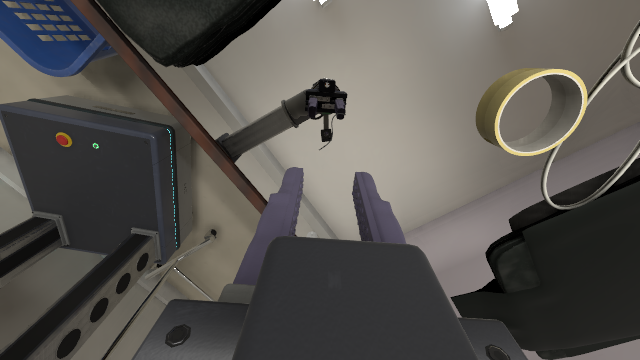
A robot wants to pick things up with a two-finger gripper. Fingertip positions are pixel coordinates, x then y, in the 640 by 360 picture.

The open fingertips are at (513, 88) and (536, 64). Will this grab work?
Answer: No

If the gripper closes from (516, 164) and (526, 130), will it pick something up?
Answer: Yes

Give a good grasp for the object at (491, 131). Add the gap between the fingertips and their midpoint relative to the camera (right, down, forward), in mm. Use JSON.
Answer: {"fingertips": [[544, 89], [562, 57]], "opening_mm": 29, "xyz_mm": [228, -104, 244]}

